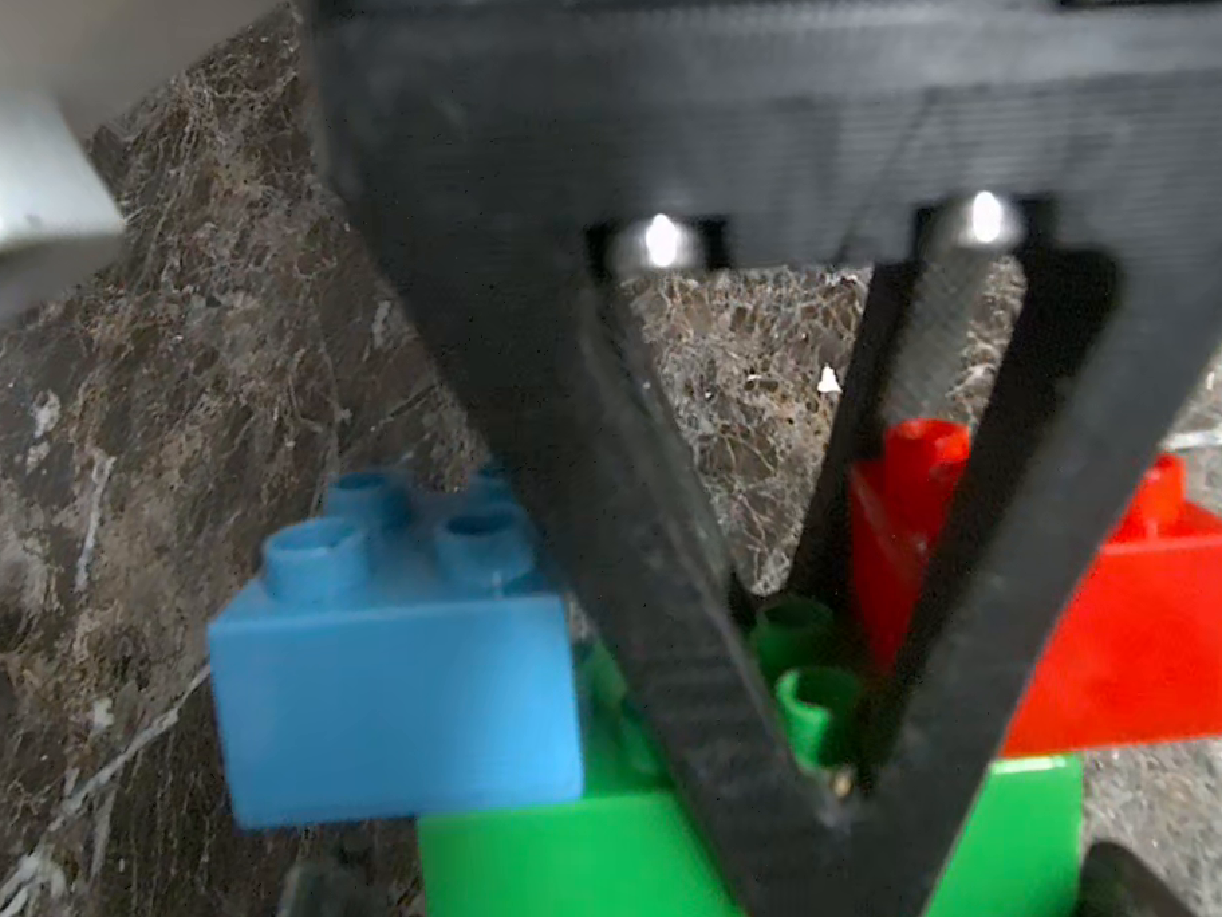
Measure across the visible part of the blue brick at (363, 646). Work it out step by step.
Physical span ≈ 3.1 cm
Opposite edges: (209, 660), (567, 629)
Span in the image = √((567 − 209)² + (660 − 629)²) = 359 px
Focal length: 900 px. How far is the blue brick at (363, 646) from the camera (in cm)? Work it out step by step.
Distance from the camera = focal length × physical span ÷ span in the image = 900 × 3.1 ÷ 359 = 7.8 cm
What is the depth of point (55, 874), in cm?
25.8
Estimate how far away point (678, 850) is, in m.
0.084
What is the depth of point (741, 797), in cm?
7.7
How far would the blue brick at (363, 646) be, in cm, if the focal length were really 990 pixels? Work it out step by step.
Distance from the camera = focal length × physical span ÷ span in the image = 990 × 3.1 ÷ 359 = 8.5 cm
